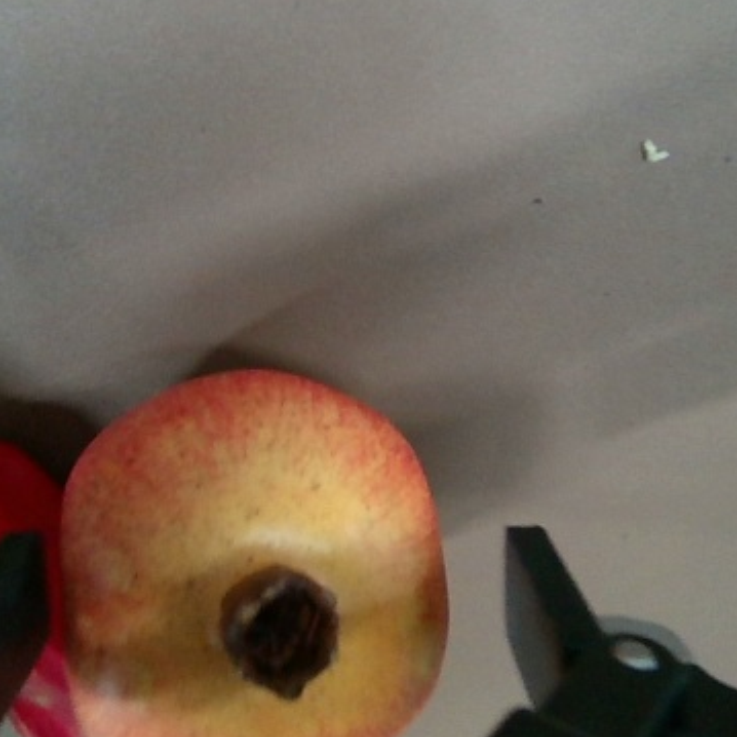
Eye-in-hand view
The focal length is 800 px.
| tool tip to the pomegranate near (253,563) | 5 centimeters |
